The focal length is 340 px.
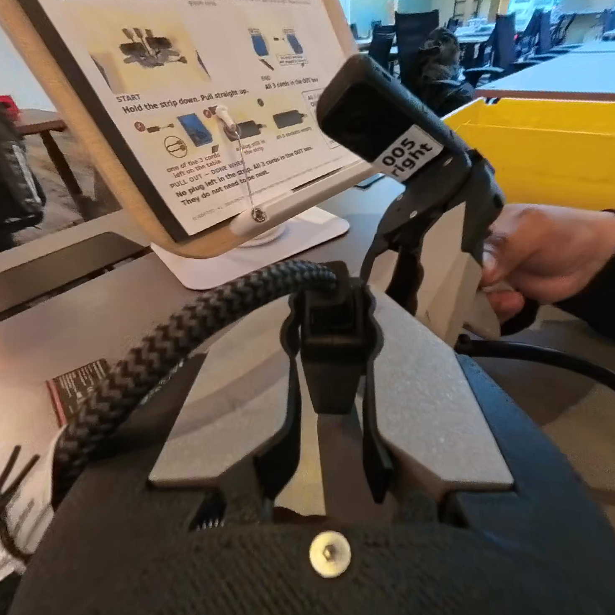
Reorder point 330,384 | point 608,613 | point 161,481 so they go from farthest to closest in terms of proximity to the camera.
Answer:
point 330,384
point 161,481
point 608,613

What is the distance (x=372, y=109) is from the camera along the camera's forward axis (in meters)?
0.193

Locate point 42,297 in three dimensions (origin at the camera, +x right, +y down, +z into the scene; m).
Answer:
(-0.285, -0.009, 0.395)

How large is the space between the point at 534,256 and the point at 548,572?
197 mm

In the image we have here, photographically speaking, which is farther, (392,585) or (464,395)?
(464,395)

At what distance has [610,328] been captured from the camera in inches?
9.26

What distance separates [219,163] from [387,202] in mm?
308

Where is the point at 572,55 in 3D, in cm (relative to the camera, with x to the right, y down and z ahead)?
(192.2, -180.3, 233.2)

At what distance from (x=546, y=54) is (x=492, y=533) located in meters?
5.201

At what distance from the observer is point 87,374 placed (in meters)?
0.272

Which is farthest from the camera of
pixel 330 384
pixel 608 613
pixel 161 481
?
pixel 330 384

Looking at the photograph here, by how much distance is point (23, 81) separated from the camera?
407.2 centimetres

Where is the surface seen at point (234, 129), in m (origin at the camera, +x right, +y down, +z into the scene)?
(-0.055, -0.140, 0.279)

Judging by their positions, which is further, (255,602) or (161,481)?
(161,481)

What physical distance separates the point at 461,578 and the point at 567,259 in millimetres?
223

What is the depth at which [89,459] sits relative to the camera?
0.070m

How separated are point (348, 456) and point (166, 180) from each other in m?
0.228

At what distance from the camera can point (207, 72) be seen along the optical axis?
286 millimetres

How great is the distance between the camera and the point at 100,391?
2.81 inches

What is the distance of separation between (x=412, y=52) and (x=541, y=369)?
7.555ft

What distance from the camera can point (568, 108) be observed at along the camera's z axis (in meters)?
0.497

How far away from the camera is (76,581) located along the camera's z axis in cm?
5.2
